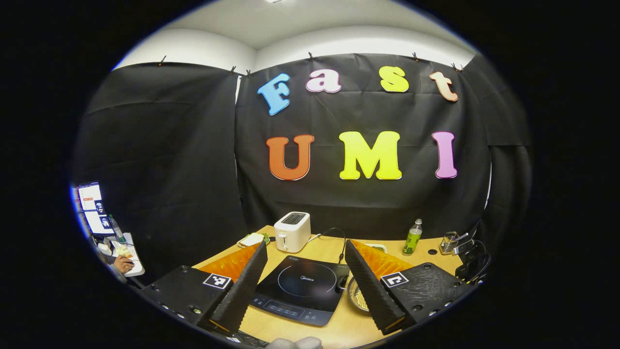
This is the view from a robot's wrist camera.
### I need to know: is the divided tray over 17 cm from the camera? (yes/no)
No divided tray in view.

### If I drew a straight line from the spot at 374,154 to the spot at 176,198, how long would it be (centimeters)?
108.6 cm.

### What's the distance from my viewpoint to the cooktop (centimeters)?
35.4 cm.

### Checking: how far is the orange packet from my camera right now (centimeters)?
Orange packet not visible.

